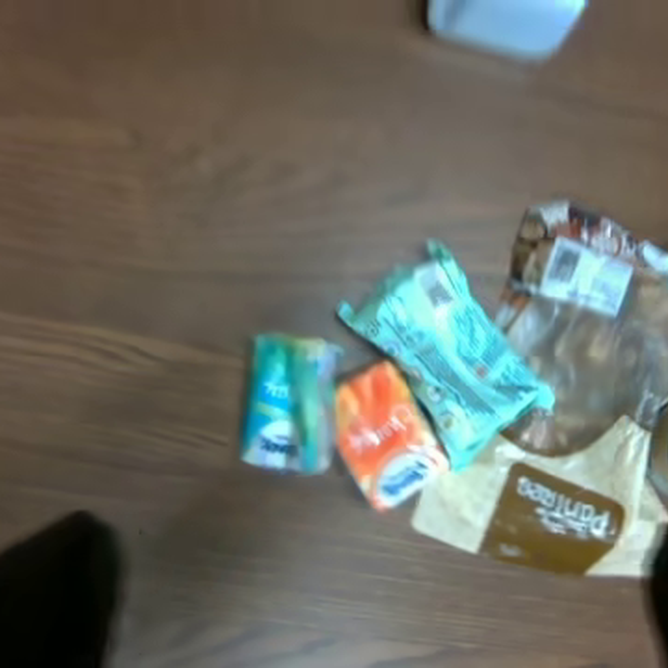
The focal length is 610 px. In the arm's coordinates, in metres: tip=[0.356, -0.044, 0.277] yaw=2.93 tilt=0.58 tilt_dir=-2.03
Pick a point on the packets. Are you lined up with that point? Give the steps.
Packets: pixel (433, 353)
Spot straight below the gripper: (305, 440)
Error right in the picture: about 0.075 m
Error up in the picture: about 0.051 m
Picture right, in the arm's axes = (cos(yaw), sin(yaw)) = (cos(2.93), sin(2.93)) = (-0.978, 0.210)
Picture up, in the arm's axes = (-sin(yaw), cos(yaw)) = (-0.210, -0.978)
Move = error right * picture right + error up * picture up = 0.075 * (-0.978, 0.210) + 0.051 * (-0.210, -0.978) = (-0.084, -0.034) m
New position = tip + move = (0.356, -0.044) + (-0.084, -0.034) = (0.272, -0.078) m
Distance to move = sqrt((-0.084)^2 + (-0.034)^2) = 0.091 m
Lined up (within 0.02 m)? 0.091 >= 0.02, so no
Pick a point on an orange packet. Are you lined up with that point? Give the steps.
Orange packet: pixel (386, 431)
Spot straight below the gripper: (305, 440)
Error right in the picture: about 0.047 m
Error up in the picture: about 0.005 m
Picture right, in the arm's axes = (cos(yaw), sin(yaw)) = (cos(2.93), sin(2.93)) = (-0.978, 0.210)
Picture up, in the arm's axes = (-sin(yaw), cos(yaw)) = (-0.210, -0.978)
Move = error right * picture right + error up * picture up = 0.047 * (-0.978, 0.210) + 0.005 * (-0.210, -0.978) = (-0.047, 0.005) m
New position = tip + move = (0.356, -0.044) + (-0.047, 0.005) = (0.309, -0.039) m
Distance to move = sqrt((-0.047)^2 + 0.005^2) = 0.047 m
Lined up (within 0.02 m)? 0.047 >= 0.02, so no
